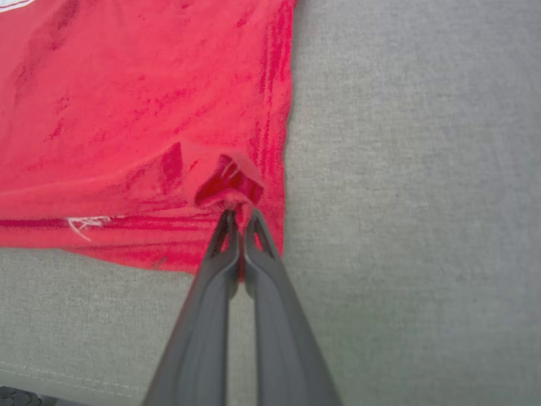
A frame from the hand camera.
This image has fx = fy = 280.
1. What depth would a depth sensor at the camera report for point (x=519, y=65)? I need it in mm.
Approx. 169 mm
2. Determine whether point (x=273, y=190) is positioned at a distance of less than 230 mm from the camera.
Yes
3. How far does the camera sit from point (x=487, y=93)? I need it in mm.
Approx. 165 mm
